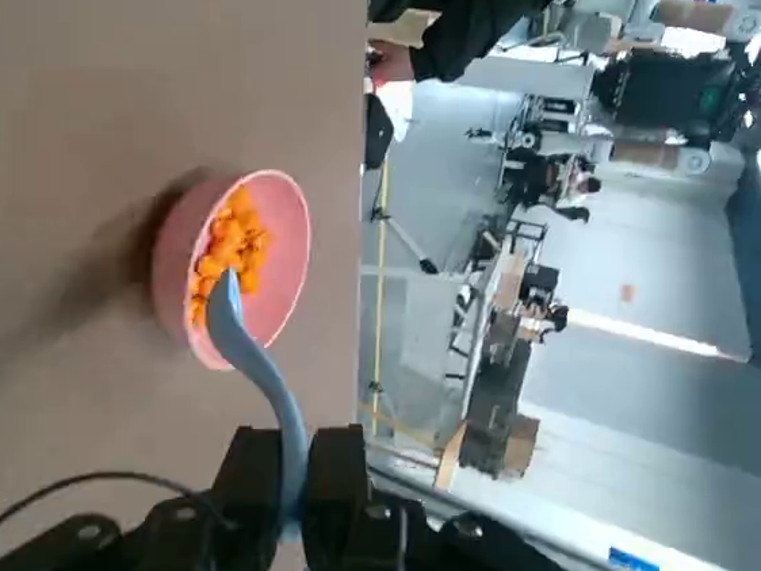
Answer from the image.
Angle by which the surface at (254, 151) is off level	0 deg
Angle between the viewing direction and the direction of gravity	73 deg
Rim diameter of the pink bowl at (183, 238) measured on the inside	13.2 centimeters
